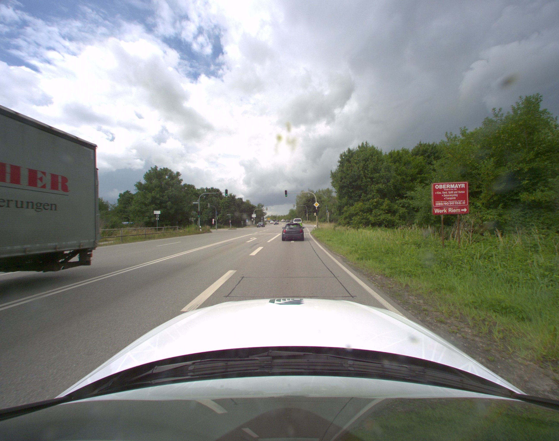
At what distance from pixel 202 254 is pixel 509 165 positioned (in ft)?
48.7

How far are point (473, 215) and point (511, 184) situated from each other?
212 cm

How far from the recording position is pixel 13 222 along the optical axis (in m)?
4.41

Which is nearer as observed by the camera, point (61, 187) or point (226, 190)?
point (61, 187)

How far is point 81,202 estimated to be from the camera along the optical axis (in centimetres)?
588

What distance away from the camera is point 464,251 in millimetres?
6798

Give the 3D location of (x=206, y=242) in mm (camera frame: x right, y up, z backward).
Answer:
(-5776, -1752, -15750)

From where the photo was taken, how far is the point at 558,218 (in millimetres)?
7683

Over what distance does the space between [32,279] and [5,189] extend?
6.85ft

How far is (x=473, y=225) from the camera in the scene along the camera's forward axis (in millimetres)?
10581

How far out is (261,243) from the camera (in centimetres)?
1439

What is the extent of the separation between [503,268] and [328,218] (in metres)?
53.9

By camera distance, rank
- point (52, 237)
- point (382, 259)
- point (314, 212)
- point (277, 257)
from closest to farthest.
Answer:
point (52, 237)
point (382, 259)
point (277, 257)
point (314, 212)

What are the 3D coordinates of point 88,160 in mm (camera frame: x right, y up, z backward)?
(-5702, 1701, -6116)

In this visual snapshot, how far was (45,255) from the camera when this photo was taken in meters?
5.72

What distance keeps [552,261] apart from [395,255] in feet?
12.7

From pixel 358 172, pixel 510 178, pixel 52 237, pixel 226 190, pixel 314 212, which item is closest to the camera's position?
pixel 52 237

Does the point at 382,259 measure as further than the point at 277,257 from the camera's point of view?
No

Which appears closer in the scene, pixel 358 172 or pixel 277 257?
pixel 277 257

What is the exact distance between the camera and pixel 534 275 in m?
4.00

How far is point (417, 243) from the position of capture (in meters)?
8.96

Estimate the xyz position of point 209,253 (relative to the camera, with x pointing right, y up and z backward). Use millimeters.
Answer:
(-3567, -1645, -10062)

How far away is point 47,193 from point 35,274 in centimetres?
190
